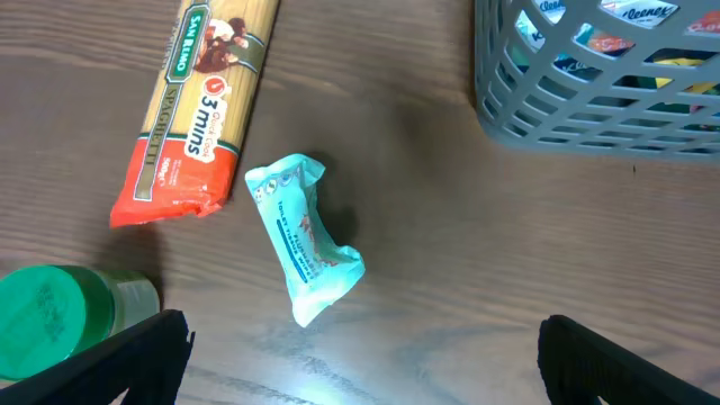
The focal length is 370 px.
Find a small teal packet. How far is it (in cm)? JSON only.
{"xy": [305, 239], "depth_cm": 24.7}
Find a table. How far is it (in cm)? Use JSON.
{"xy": [366, 377], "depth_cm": 28.0}
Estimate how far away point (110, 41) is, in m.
0.353
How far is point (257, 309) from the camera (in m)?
0.293
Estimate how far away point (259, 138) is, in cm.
32.7
